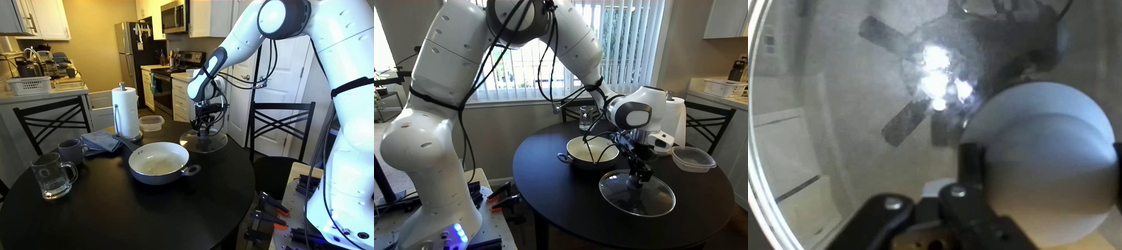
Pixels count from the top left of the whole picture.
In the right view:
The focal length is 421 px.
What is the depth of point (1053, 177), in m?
0.147
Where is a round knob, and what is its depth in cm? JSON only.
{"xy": [1054, 181], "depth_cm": 14.7}
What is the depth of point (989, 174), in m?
0.153
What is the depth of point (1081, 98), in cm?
16.0
